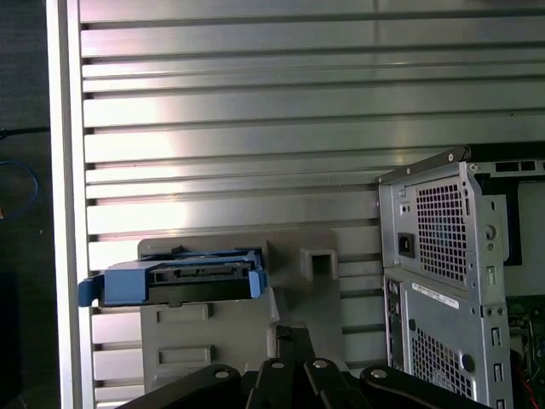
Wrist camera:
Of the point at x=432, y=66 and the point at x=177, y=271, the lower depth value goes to the point at x=177, y=271.
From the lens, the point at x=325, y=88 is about 38cm away.
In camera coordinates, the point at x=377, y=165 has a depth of 38cm.
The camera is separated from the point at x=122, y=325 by 37cm.
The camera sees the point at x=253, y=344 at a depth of 36cm.
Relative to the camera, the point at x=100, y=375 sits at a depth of 36cm.
